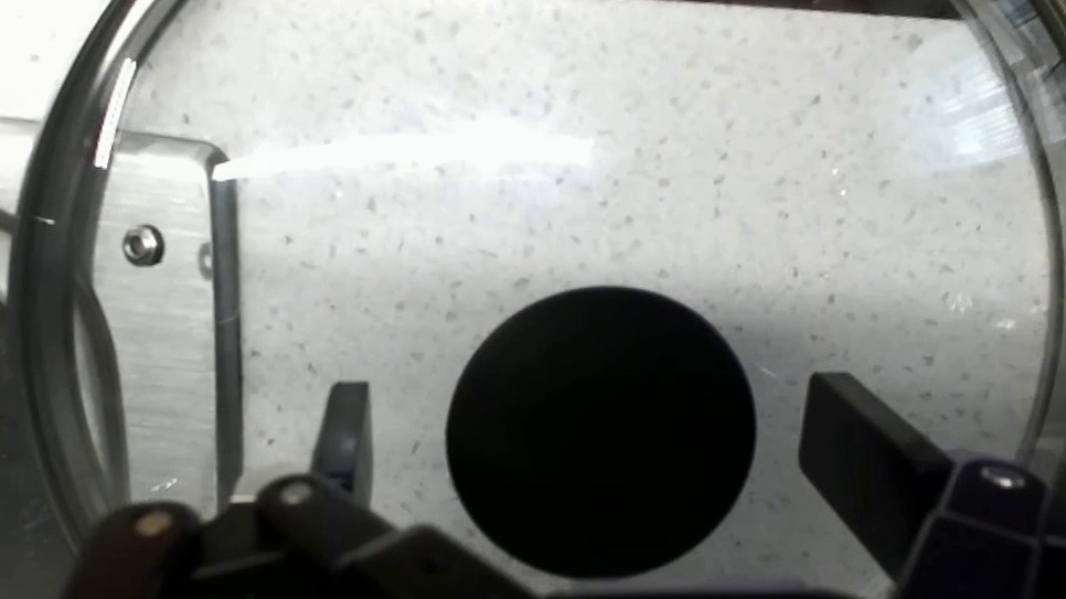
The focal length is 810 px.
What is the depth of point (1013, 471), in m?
0.114
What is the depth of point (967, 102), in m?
0.200
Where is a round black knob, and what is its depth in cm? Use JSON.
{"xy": [600, 431], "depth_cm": 14.8}
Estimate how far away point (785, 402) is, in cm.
21.7
